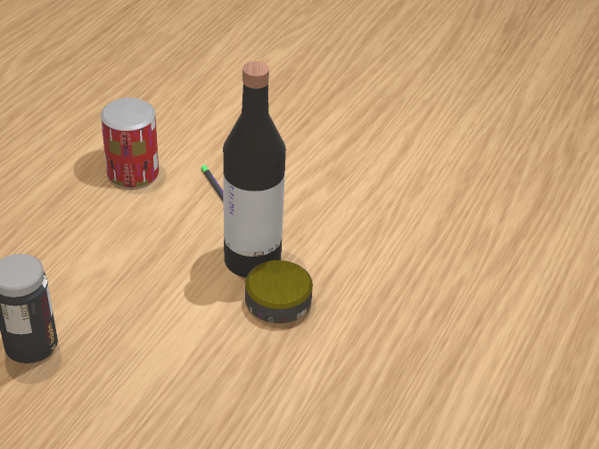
(1) What's the distance between the jar located at x=23, y=308 and the bottle located at x=253, y=179? A rough figure will do.
Solution: About 1 ft.
(2) Checking: how far is the jar located at x=23, y=308 from my camera right now? A rough figure will do.
Solution: About 4 ft.
(3) What's the depth of the bottle located at x=253, y=179 in this frame? A rough figure will do.
Solution: About 4 ft.
(4) quick check: the can located at x=130, y=142 or pixel x=546, y=400 closer to cam?
Solution: Pixel x=546, y=400.
(5) Pixel x=133, y=108 is how far from the camera? A rough figure will do.
Solution: About 5 ft.
